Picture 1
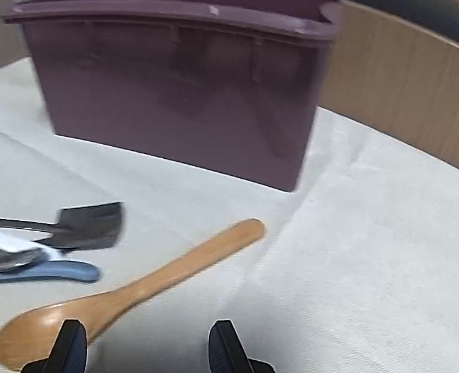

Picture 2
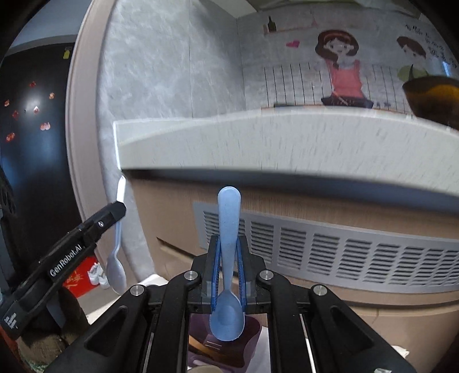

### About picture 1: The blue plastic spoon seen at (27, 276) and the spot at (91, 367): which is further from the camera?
blue plastic spoon seen at (27, 276)

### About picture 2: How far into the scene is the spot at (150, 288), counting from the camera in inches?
2.8

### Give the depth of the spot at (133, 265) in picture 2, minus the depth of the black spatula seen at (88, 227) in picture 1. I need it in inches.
6.6

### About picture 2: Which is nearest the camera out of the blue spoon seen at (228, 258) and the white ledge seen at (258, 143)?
blue spoon

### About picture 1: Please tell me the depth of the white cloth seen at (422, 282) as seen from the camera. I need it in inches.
7.3

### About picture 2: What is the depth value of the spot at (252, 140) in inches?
6.0

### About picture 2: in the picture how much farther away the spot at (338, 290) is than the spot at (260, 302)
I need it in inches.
3.9

